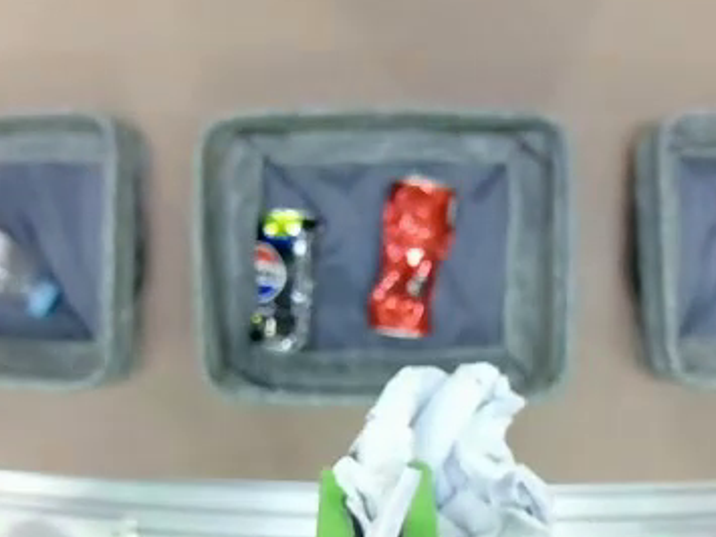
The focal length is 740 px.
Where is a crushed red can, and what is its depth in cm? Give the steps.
Location: (418, 212)
Edge pixels: (401, 335), (425, 177)
Apparent size = √((425 − 401)² + (335 − 177)²) = 160 px
Actual size ≈ 12.5 cm
Depth = focal length × actual size ÷ apparent size = 740 × 12.5 ÷ 160 = 57.8 cm
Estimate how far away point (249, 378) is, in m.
0.604
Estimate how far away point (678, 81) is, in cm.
59.8
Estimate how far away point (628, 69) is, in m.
0.599
